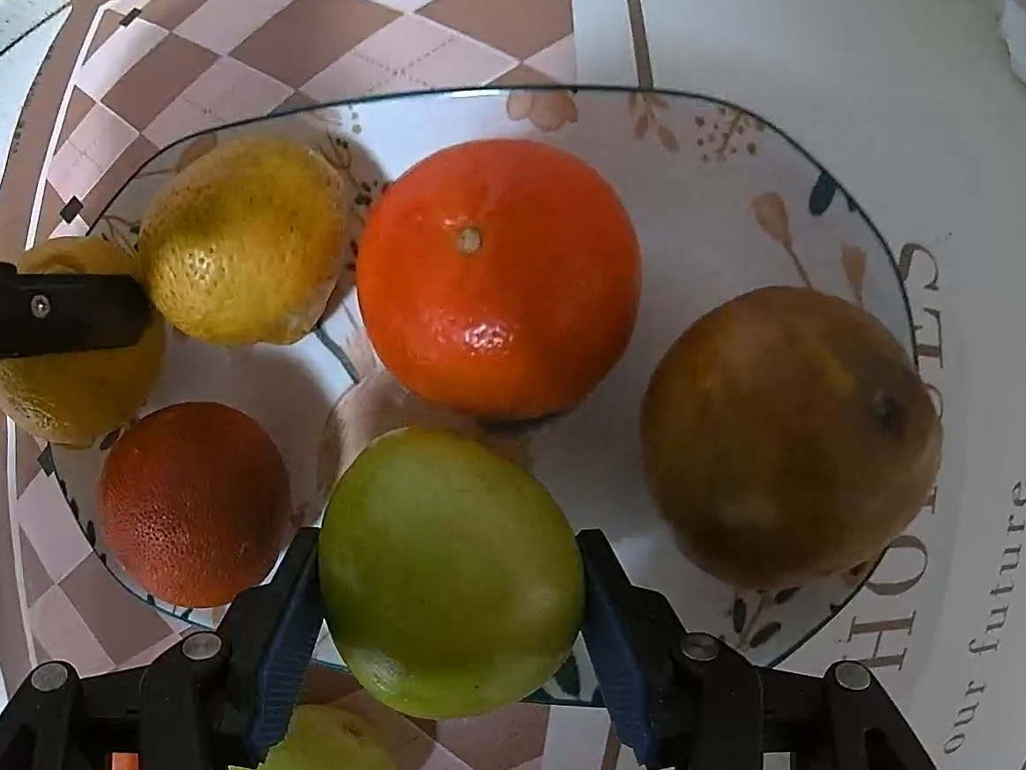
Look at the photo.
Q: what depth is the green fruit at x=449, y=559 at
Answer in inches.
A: 3.5 inches
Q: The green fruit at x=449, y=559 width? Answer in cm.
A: 4.9 centimeters
